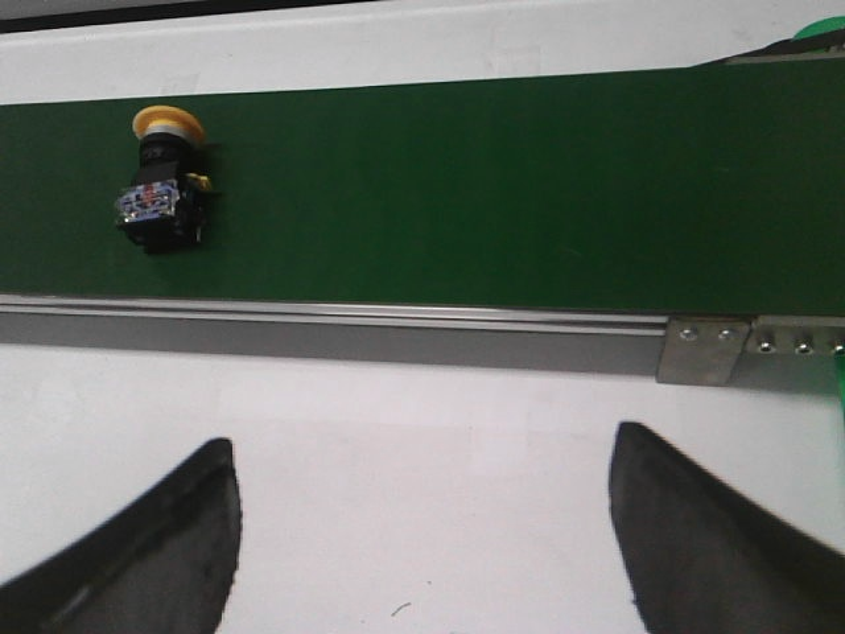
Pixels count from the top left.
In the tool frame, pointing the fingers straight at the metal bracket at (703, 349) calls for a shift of 12.8 cm to the right and 5.7 cm down.
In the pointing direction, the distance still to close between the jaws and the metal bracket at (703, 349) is 18.1 cm.
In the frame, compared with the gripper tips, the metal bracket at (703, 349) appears higher.
